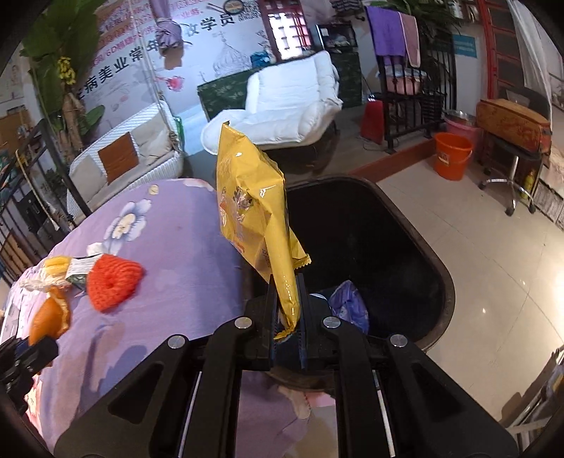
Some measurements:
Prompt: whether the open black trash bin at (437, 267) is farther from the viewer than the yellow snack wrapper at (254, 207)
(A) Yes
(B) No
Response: A

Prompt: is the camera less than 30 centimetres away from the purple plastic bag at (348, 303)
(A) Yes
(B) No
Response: B

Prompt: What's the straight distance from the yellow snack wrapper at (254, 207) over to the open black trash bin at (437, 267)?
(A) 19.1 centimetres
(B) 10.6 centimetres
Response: A

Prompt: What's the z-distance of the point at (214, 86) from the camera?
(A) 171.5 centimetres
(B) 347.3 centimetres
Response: A

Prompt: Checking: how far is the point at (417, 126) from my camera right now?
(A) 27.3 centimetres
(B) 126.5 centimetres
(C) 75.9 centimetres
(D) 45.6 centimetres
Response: B

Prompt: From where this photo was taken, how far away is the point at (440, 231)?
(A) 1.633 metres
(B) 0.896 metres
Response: B

